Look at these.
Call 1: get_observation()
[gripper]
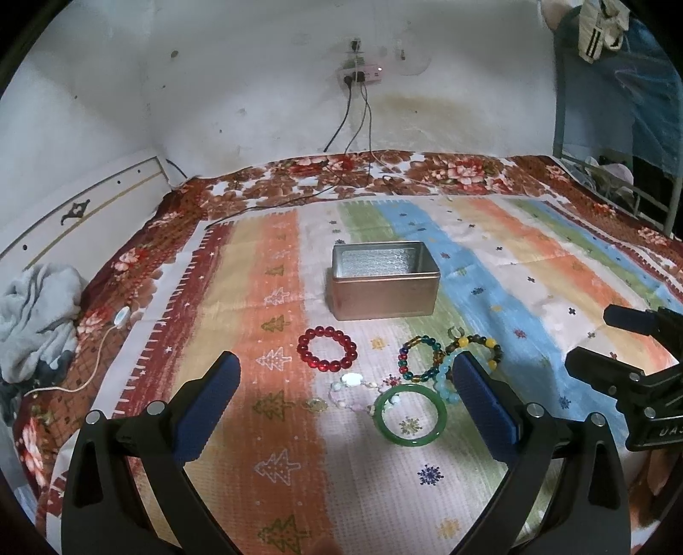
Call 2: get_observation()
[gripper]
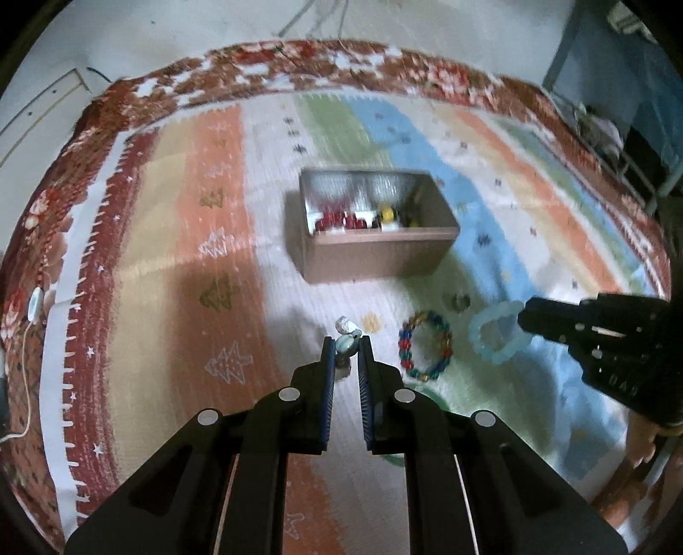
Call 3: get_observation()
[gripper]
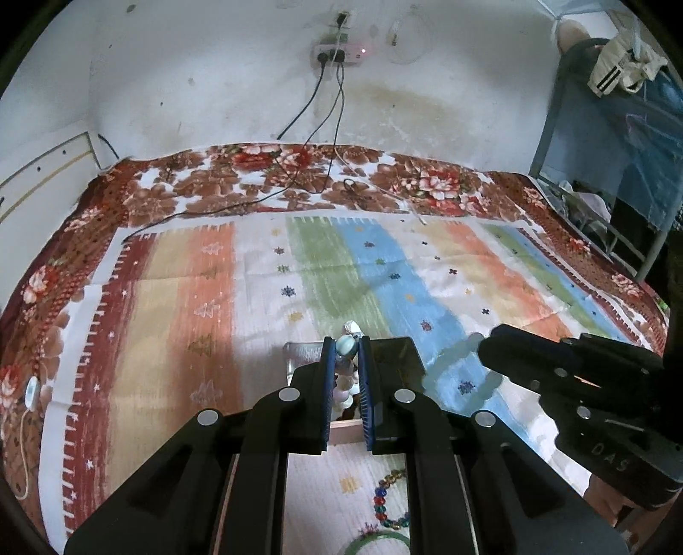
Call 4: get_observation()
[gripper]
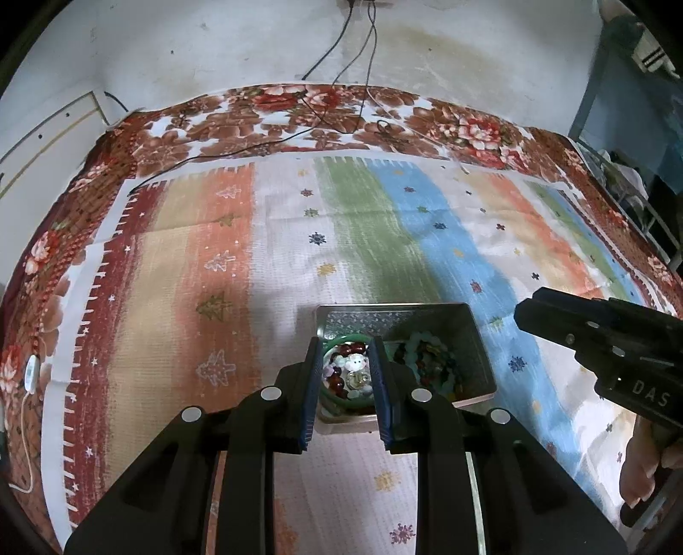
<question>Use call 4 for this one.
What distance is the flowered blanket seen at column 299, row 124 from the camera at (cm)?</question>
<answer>58.4</answer>
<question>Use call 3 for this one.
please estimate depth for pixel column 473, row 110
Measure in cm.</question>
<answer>88.8</answer>
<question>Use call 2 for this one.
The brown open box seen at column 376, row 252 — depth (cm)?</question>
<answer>22.7</answer>
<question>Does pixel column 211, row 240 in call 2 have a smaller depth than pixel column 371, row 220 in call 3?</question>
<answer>yes</answer>
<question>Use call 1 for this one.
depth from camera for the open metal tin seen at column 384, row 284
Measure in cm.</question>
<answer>33.4</answer>
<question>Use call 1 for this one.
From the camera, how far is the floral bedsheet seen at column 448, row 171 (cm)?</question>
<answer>96.1</answer>
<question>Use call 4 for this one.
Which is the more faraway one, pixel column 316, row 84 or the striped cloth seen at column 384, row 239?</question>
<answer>pixel column 316, row 84</answer>
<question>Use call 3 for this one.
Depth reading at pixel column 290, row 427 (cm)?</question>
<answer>7.1</answer>
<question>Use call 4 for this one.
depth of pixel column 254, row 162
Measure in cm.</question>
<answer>46.0</answer>
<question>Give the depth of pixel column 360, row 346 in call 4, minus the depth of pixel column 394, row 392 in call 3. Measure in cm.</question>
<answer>17.0</answer>
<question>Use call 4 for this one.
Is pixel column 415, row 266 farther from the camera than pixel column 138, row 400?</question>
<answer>yes</answer>
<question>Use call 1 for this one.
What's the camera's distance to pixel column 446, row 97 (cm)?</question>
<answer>93.4</answer>
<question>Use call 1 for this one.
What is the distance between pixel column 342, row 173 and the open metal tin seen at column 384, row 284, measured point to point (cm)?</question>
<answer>77.5</answer>
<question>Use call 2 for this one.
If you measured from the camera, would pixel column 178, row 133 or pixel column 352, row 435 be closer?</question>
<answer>pixel column 352, row 435</answer>
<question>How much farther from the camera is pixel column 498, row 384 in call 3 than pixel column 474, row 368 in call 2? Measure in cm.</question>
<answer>9.1</answer>
